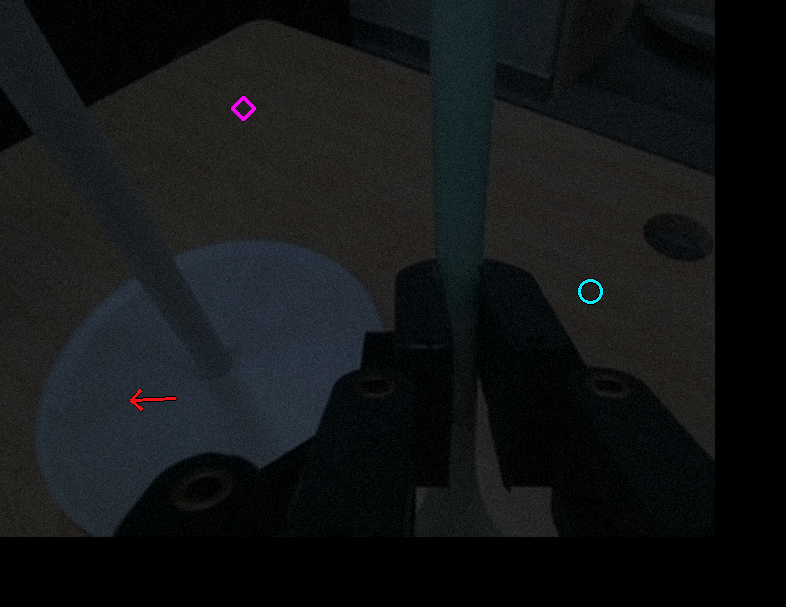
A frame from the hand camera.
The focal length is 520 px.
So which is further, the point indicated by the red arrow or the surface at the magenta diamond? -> surface at the magenta diamond
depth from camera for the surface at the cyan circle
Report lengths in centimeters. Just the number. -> 34.0
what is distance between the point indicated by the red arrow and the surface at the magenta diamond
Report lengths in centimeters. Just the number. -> 32.0
